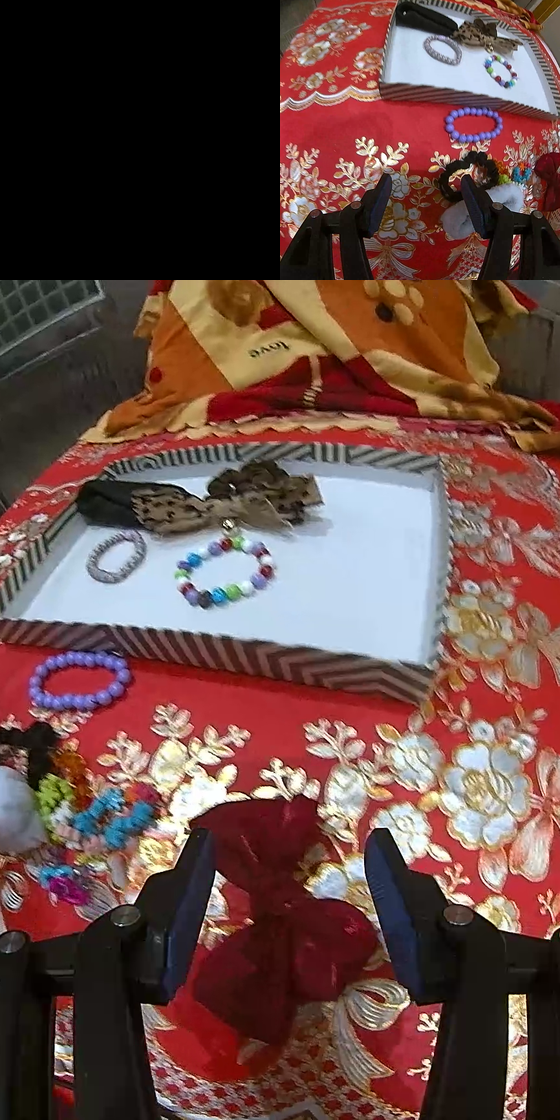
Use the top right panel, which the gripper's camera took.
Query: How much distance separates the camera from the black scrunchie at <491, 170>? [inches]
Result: 5.8 in
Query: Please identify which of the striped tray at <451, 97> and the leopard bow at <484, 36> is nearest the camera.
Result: The striped tray
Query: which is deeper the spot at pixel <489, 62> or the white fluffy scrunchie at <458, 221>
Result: The spot at pixel <489, 62>
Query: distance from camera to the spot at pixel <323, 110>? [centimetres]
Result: 14.8 cm
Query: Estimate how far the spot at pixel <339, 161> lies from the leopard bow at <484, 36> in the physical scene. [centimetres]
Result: 29.6 cm
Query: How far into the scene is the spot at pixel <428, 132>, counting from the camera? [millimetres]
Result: 163 mm
